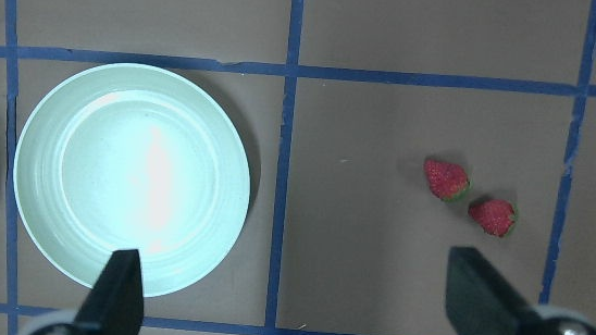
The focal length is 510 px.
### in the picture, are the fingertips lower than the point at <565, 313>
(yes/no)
no

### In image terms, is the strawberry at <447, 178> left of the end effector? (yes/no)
no

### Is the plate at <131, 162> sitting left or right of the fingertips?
left

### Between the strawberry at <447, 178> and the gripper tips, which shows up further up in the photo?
the strawberry at <447, 178>

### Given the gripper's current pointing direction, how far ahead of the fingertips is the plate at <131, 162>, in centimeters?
~27.0 centimeters

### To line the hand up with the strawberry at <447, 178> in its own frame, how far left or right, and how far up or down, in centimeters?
13.5 centimeters to the right; 4.6 centimeters down

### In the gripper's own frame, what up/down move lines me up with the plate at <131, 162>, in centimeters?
4.0 centimeters down

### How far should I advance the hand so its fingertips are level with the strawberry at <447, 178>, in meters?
~0.245 meters

